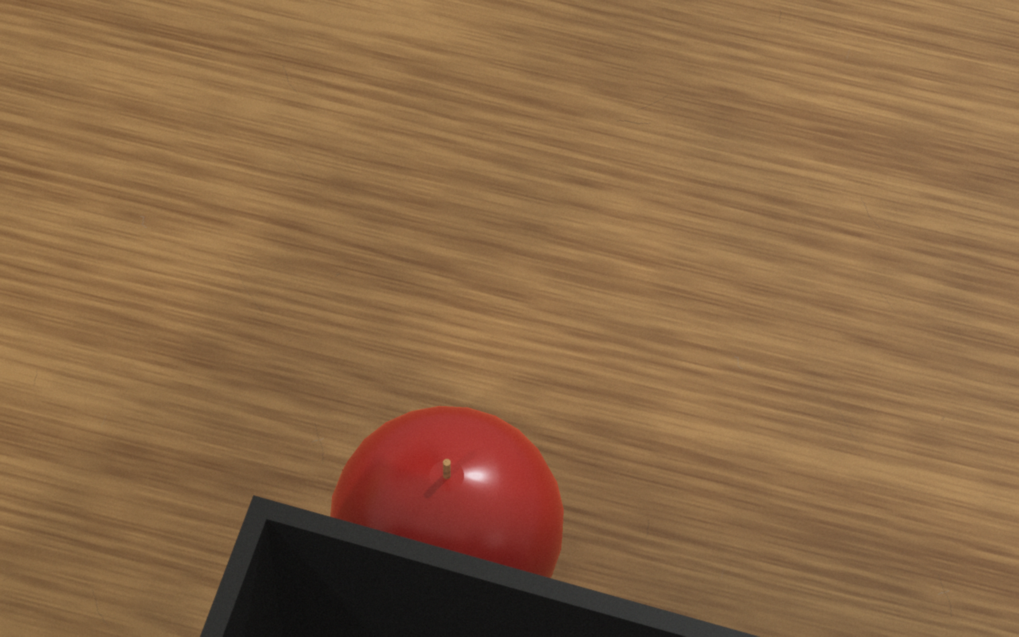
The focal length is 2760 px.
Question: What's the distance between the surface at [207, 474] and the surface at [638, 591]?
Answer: 16.2cm.

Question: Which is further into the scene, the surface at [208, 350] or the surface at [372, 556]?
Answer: The surface at [208, 350].

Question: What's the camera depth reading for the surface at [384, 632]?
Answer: 91.5cm.

